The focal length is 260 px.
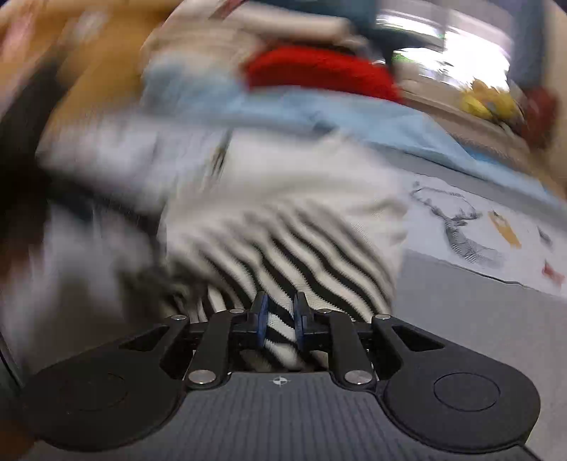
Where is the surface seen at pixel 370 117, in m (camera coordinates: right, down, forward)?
(0.259, -0.354, 0.693)

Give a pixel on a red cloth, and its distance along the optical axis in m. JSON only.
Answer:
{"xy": [319, 71], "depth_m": 0.707}

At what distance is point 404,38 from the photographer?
0.691 m

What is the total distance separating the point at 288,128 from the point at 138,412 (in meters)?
0.789

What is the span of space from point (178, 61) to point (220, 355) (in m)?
1.098

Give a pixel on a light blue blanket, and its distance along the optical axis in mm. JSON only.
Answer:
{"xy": [319, 110], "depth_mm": 727}

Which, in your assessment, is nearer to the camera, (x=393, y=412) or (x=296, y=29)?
(x=393, y=412)

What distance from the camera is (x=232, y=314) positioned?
0.309 ft

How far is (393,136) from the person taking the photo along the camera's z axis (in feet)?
2.170

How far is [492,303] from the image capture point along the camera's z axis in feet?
0.773

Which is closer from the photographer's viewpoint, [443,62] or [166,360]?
[166,360]

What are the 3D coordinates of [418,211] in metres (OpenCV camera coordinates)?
(0.222, -0.044, 0.391)

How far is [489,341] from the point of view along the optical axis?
19.4 centimetres

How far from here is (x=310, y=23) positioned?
72.3 cm

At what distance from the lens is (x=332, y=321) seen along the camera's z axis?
0.089 metres

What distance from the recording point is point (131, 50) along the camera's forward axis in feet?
2.845

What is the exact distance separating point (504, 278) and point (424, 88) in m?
1.231

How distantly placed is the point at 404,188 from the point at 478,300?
0.894ft

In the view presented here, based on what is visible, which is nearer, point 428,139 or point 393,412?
point 393,412
